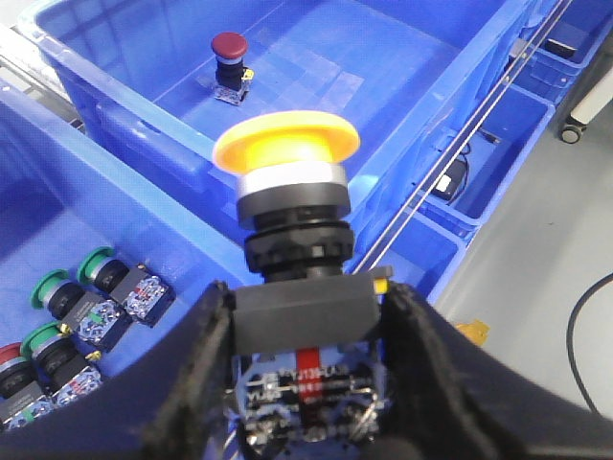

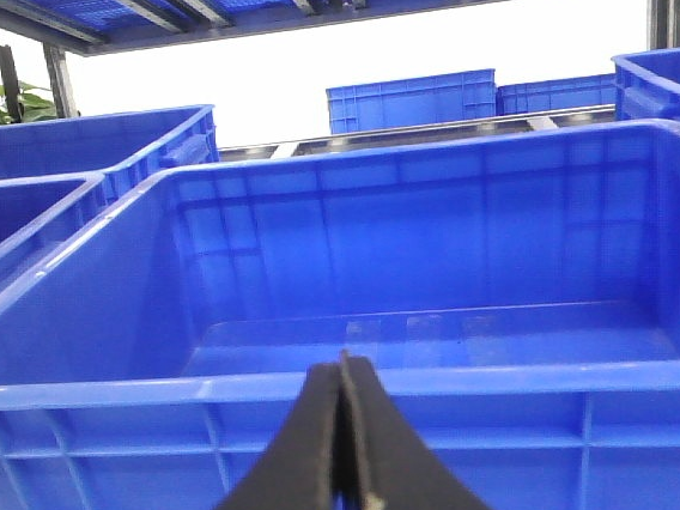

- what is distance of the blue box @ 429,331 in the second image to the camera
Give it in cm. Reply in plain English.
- The blue box @ 429,331 in the second image appears at a camera distance of 52.4cm.
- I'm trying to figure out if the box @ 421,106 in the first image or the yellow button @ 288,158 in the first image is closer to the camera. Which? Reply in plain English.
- Between the yellow button @ 288,158 in the first image and the box @ 421,106 in the first image, the nearer to the camera turns out to be the yellow button.
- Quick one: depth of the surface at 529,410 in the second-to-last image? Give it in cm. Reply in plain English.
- From where the picture was taken, the surface at 529,410 in the second-to-last image is about 6.5cm away.
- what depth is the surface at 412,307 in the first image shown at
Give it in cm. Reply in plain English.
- The distance between the lens and the surface at 412,307 in the first image shown is 9.8cm.
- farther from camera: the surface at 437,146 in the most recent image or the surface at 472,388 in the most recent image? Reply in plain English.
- Given the surface at 437,146 in the most recent image and the surface at 472,388 in the most recent image, the farther one from the lens is the surface at 437,146 in the most recent image.
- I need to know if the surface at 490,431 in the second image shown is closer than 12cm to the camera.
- no
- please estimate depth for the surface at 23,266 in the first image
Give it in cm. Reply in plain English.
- The depth of the surface at 23,266 in the first image is 43.7cm.
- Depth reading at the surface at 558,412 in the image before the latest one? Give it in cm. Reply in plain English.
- The range from the camera to the surface at 558,412 in the image before the latest one is 6.4cm.
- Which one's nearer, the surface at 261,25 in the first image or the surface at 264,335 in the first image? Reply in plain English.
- The surface at 261,25 in the first image and the surface at 264,335 in the first image differ in depth, and the closer of them is the surface at 264,335 in the first image.
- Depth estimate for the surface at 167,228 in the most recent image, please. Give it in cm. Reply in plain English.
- Measured from the camera, the surface at 167,228 in the most recent image is 50.8cm away.
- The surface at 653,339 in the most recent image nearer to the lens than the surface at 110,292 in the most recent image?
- no
